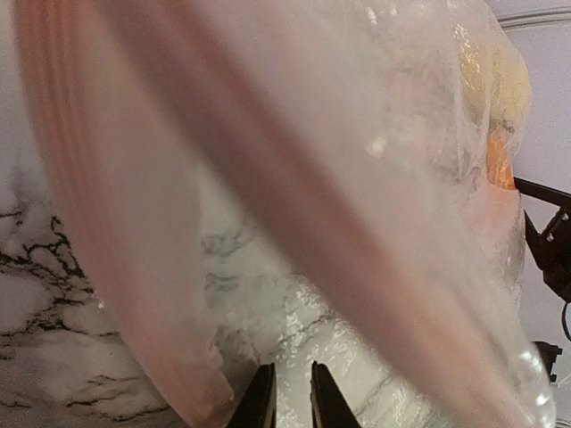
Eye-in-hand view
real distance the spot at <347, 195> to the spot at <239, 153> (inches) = 2
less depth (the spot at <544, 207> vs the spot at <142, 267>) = spot at <142, 267>
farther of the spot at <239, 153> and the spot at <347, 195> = spot at <347, 195>
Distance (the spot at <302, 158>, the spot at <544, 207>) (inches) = 27
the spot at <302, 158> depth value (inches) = 4
